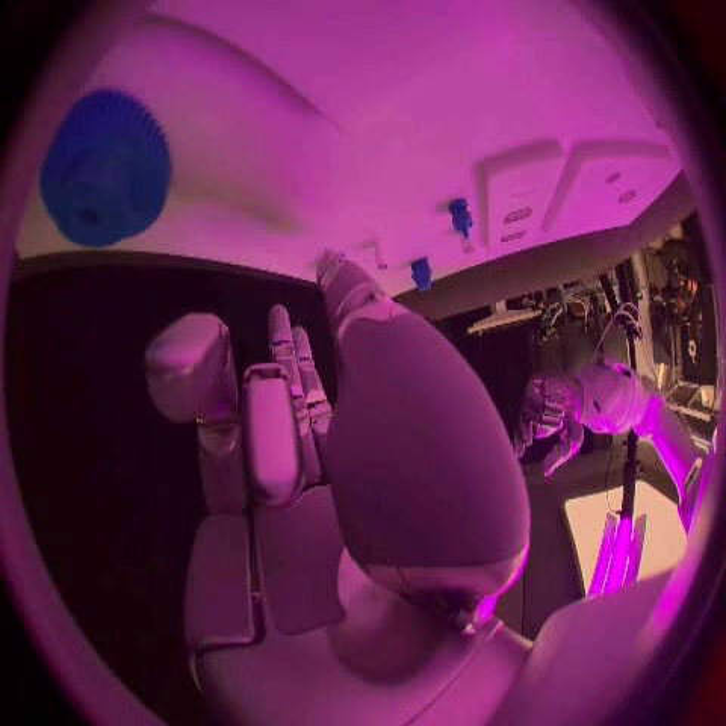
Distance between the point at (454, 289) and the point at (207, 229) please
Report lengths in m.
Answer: 0.345 m
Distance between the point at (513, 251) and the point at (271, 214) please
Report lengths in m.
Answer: 0.252 m
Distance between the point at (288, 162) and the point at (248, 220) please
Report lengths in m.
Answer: 0.039 m
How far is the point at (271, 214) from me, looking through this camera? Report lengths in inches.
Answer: 3.7 in
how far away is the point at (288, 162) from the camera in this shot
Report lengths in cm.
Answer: 6.7 cm
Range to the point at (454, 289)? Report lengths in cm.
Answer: 32.0 cm
